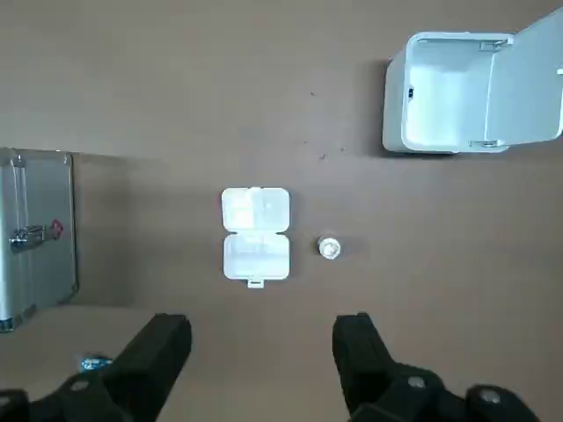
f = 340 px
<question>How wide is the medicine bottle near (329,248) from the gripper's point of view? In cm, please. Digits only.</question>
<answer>3.8</answer>
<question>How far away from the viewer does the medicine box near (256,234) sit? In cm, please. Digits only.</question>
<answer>57.3</answer>
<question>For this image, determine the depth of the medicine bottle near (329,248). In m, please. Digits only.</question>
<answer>0.539</answer>
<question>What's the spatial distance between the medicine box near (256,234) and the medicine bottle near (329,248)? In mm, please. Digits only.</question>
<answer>124</answer>
